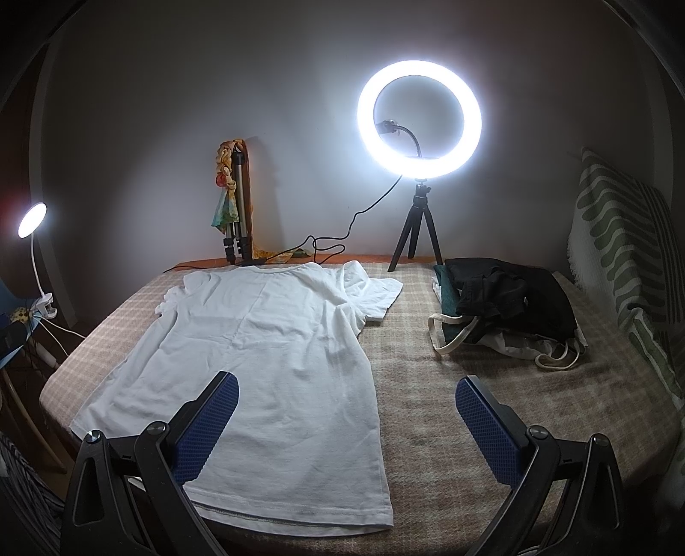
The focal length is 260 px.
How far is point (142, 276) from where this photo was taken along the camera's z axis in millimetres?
836

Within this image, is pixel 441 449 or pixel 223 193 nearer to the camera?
pixel 441 449

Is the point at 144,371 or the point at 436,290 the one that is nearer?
the point at 144,371

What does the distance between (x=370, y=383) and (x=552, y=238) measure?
741 mm

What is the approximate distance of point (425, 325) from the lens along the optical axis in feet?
1.36

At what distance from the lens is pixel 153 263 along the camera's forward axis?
80.3 cm

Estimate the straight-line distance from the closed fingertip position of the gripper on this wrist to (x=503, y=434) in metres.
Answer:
0.08

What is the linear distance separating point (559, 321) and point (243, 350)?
48.6cm

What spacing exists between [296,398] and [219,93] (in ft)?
2.58

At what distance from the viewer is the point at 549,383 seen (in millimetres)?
270

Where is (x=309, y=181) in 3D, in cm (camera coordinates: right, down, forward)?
(-9.2, -30.2, 63.7)

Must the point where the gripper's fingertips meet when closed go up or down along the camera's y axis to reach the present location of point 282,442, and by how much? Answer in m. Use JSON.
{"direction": "down", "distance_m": 0.112}

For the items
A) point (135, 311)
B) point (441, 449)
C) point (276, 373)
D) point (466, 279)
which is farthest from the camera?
point (135, 311)

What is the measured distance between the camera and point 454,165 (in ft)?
1.49

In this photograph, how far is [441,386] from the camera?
0.977 ft

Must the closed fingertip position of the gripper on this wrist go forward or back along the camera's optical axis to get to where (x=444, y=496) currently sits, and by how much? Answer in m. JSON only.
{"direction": "forward", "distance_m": 0.048}

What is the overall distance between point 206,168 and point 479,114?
27.90 inches

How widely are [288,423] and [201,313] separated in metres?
0.32

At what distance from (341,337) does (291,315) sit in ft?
0.38

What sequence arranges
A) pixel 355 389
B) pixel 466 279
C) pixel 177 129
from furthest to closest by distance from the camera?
pixel 177 129
pixel 466 279
pixel 355 389

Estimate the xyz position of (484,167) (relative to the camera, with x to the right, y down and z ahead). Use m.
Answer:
(0.363, -0.339, 0.554)

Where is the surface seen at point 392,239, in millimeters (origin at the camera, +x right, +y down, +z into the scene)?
(128, -159, 693)

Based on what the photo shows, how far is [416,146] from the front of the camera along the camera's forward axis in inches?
18.92

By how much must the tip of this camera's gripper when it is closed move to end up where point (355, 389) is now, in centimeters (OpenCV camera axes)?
(1.1, 6.8, 15.9)

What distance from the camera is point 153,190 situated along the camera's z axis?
0.66m

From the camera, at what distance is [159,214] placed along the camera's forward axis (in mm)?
707
